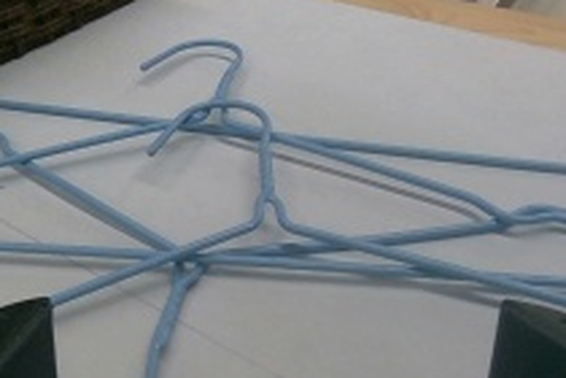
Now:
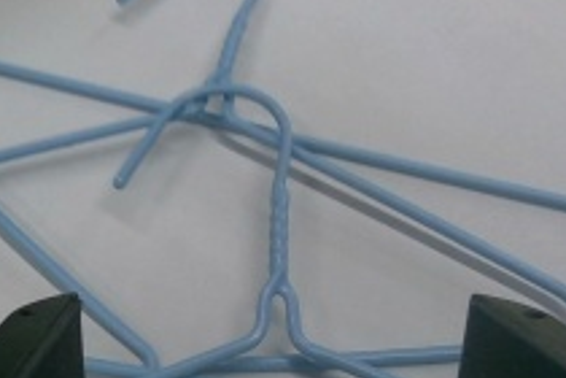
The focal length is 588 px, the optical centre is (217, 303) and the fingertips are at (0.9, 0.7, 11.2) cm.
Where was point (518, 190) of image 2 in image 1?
[433, 151]
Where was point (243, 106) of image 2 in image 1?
[236, 115]
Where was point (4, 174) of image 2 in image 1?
[62, 165]
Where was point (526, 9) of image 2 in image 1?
[429, 65]
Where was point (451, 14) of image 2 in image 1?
[377, 70]
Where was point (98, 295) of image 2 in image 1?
[135, 223]
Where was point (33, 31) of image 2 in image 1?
[80, 91]
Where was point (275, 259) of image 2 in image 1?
[264, 182]
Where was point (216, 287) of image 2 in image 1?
[223, 214]
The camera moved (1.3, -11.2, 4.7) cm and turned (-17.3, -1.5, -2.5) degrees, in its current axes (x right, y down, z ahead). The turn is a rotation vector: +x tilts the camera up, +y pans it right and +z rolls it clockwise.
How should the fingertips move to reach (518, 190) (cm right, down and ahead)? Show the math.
Same point in image 1: (433, 151)
Lens distortion: small
Corrected for the turn = (433, 151) rotated by (17.3, 1.5, 2.5) degrees = (493, -52)
Disparity in y = -52 − 190 = -242 px
Pixels from centre = -52 − 303 = -355 px
Depth = (focal length × move down − pixels from centre × move ahead) ÷ disparity = (588 × (-11.2) − (-355) × 4.7) ÷ (-242) = (-6585.6 − (-1668.5)) ÷ (-242) = -4917.1 ÷ (-242) = 20.3 cm
Right of the camera = (x − centre x) × depth ÷ focal length = (518 − 217) × 20.3 ÷ 588 = 10.4 cm
Down from the camera = (y − centre y) × depth ÷ focal length = (190 − 303) × 20.3 ÷ 588 = -3.9 cm
From the fingertips = (right, down, depth) − fingertips = (10.4, -3.9, 20.3) − (0.9, 0.7, 11.2) = (9.5, -4.6, 9.1) cm
Would the fingertips close on that exact spot? no
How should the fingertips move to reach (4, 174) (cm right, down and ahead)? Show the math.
Same point in image 1: (62, 165)
Lens distortion: small
Corrected for the turn = (62, 165) rotated by (17.3, 1.5, 2.5) degrees = (70, -49)
Disparity in y = -49 − 174 = -223 px
Pixels from centre = -49 − 303 = -352 px
Depth = (focal length × move down − pixels from centre × move ahead) ÷ disparity = (588 × (-11.2) − (-352) × 4.7) ÷ (-223) = (-6585.6 − (-1654.4)) ÷ (-223) = -4931.2 ÷ (-223) = 22.1 cm
Right of the camera = (x − centre x) × depth ÷ focal length = (4 − 217) × 22.1 ÷ 588 = -8.0 cm
Down from the camera = (y − centre y) × depth ÷ focal length = (174 − 303) × 22.1 ÷ 588 = -4.8 cm
From the fingertips = (right, down, depth) − fingertips = (-8.0, -4.8, 22.1) − (0.9, 0.7, 11.2) = (-8.9, -5.5, 10.9) cm
Would the fingertips close on that exact spot? no
